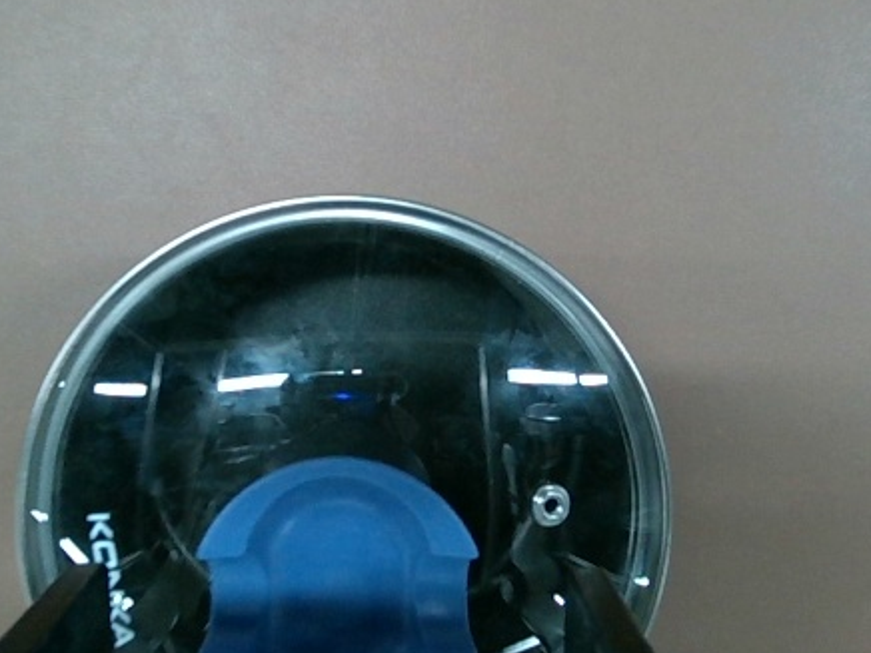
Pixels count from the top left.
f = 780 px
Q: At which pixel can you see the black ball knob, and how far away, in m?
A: There isn't a black ball knob in this view.
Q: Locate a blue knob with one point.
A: x=334, y=600
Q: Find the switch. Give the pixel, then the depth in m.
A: I'd need a view that shows the switch, and this one doesn't.
